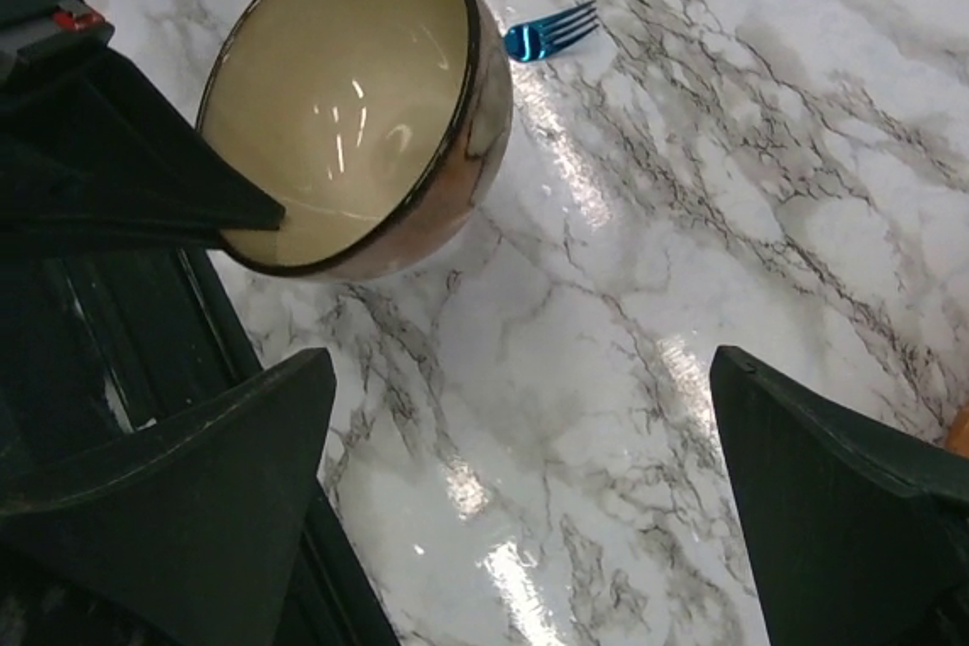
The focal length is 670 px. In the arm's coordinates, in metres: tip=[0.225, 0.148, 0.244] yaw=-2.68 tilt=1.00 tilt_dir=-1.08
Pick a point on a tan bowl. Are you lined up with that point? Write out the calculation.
Tan bowl: pixel (359, 92)
Where the gripper would land if lowered straight down: (555, 361)
Error right in the image ≈ -0.077 m
Error up in the image ≈ 0.113 m
Image right, in the arm's axes = (cos(yaw), sin(yaw)) = (cos(-2.68), sin(-2.68)) = (-0.895, -0.445)
Image up, in the arm's axes = (-sin(yaw), cos(yaw)) = (0.445, -0.895)
Move = error right · image right + error up · image up = -0.077 · (-0.895, -0.445) + 0.113 · (0.445, -0.895) = (0.119, -0.067) m
New position = tip + move = (0.225, 0.148) + (0.119, -0.067) = (0.344, 0.081) m
Length of the move = √(0.119² + (-0.067)²) = 0.137 m
Lined up (within 0.02 m)? 0.137 ≥ 0.02, so no
